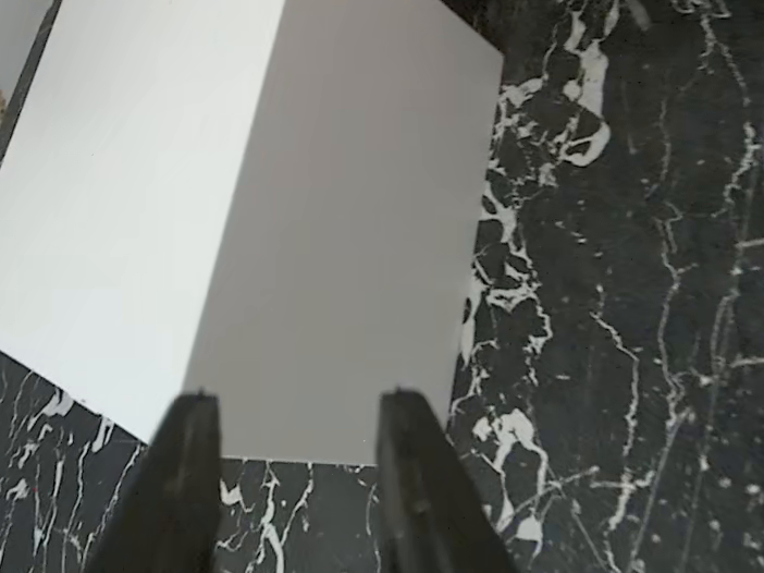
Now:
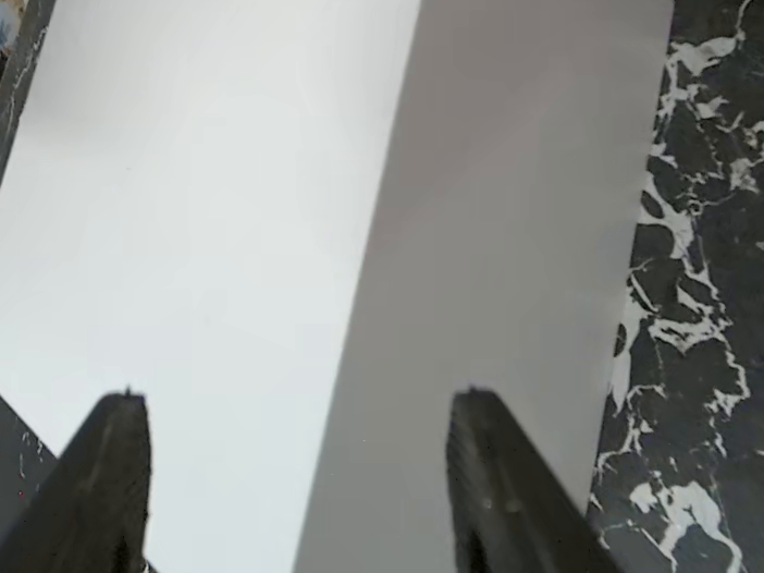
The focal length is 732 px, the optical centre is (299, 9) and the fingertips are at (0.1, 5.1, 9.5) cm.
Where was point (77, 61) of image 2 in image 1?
[58, 96]
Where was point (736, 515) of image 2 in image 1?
[543, 428]
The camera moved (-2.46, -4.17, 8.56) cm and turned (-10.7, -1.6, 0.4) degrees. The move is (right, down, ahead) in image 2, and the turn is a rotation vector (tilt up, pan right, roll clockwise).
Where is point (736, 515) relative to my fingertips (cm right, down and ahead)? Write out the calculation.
Match in image 1: (543, 428)
Lens distortion: small
Corrected for the turn = (543, 428) rotated by (10.7, 1.6, -0.4) degrees = (547, 264)
Parallax in y = 264 - 515 = -251 px
Pixels from centre = 264 - 9 = 255 px
Depth = (focal length × move down - pixels from centre × move ahead) / parallax = (732 × (-4.17) - 255 × 8.56) / (-251) = (-3052.44 - 2182.8) / (-251) = -5235.24 / (-251) = 20.9 cm
Right of the camera ≈ 12.6 cm
Down from the camera ≈ 13.5 cm
Offset = (right, down, depth) - fingertips = (12.6, 13.5, 20.9) - (0.1, 5.1, 9.5) = (12.5, 8.4, 11.4) cm
Between the fingers? no
